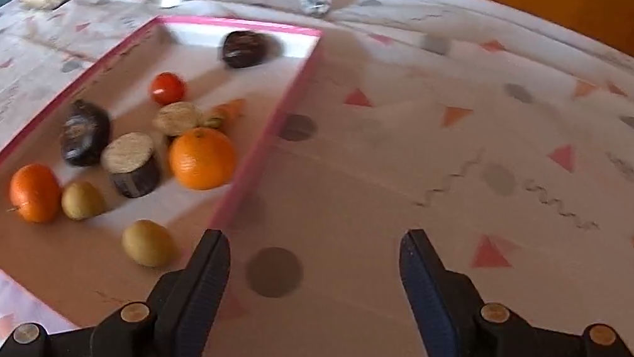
[request] Of the smaller orange @ (201, 156) and the small dark round fruit @ (243, 48), which lies nearer to the camera? Reply in plain English.
[reply] The smaller orange, it seems.
[request] From this photo, how wide is the smaller orange @ (201, 156), in centimeters? Reply in plain English.
[reply] Around 4.2 centimetres across.
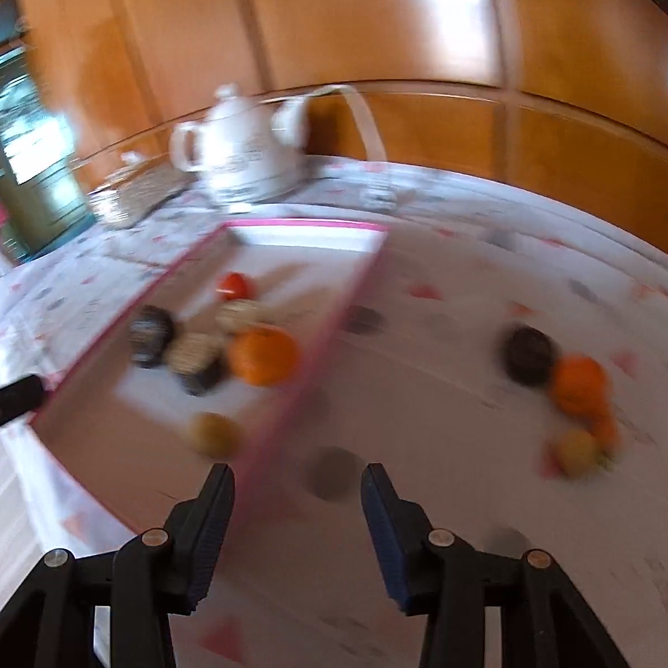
[request] Of the pink tray @ (112, 422) and the yellowish fruit @ (215, 435), which lies nearer to the camera? Reply in plain English.
[reply] The yellowish fruit, it seems.
[request] From this photo, how wide is the yellowish fruit @ (215, 435), in centimeters? Reply in plain English.
[reply] Around 3.0 centimetres across.
